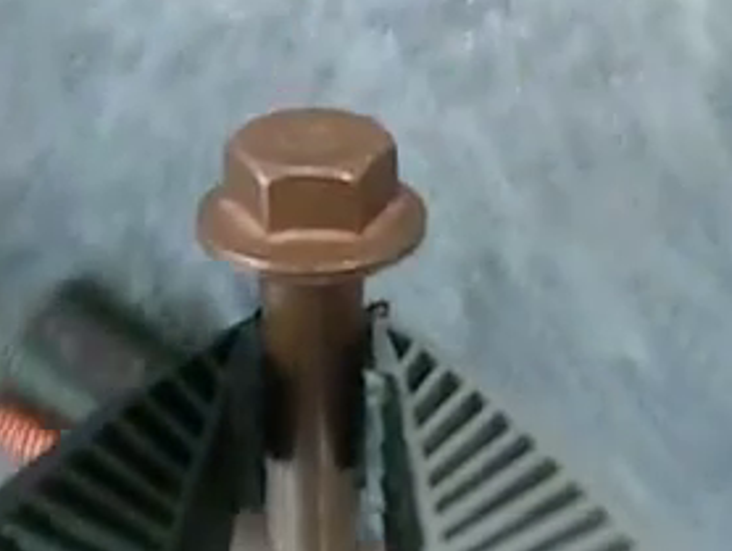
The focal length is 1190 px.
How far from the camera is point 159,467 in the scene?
0.11 m

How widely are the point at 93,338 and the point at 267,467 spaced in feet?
0.19

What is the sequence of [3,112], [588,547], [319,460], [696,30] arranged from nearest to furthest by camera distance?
[588,547] < [319,460] < [696,30] < [3,112]

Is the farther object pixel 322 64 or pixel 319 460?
pixel 322 64

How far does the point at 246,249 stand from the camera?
11.5cm

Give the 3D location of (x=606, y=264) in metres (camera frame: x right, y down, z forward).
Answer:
(0.034, -0.002, 0.170)

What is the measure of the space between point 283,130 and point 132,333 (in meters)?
0.07

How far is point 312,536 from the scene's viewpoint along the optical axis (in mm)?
129

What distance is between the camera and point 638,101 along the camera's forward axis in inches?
6.30

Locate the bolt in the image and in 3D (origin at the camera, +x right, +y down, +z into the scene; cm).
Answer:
(309, 206), at (-0.5, -0.7, 11.3)

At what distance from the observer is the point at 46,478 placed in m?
0.11

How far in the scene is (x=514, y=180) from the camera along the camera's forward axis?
16.7 cm

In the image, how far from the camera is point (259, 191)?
113 mm

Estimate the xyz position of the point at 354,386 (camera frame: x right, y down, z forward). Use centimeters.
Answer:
(-0.1, 1.1, 12.4)

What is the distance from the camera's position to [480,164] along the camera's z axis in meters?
0.17

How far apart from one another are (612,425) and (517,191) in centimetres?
3.9

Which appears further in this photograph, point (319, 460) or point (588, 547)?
point (319, 460)

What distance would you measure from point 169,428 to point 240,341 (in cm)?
1.8
